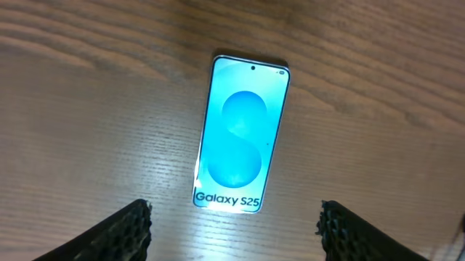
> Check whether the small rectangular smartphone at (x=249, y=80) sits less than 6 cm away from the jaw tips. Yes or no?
no
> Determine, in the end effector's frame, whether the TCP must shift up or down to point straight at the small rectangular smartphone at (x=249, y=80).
up
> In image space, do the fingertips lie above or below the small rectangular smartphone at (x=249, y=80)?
below
